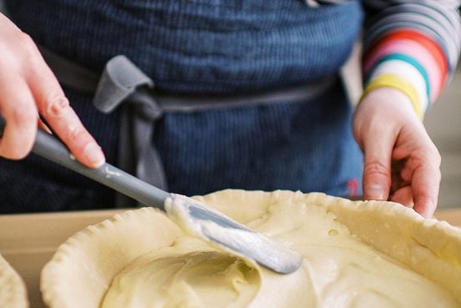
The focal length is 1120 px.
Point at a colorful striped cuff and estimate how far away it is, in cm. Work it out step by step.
Pixel: (407, 66)
Edges: (368, 51), (445, 81)
Size in the image = √((445 − 368)² + (81 − 51)²) = 83 px
Real size ≈ 7.9 cm
Distance = focal length × real size ÷ size in the image = 1120 × 7.9 ÷ 83 = 106.6 cm
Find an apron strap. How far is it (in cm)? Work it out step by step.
Pixel: (153, 108)
Edges: (61, 83), (328, 88)
Size in the image = √((328 − 61)² + (88 − 83)²) = 267 px
Real size ≈ 24.5 cm
Distance = focal length × real size ÷ size in the image = 1120 × 24.5 ÷ 267 = 102.8 cm
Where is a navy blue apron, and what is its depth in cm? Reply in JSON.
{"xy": [177, 72], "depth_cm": 100.3}
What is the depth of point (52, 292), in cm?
73.7
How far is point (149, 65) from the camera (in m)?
1.003
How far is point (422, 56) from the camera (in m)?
1.058
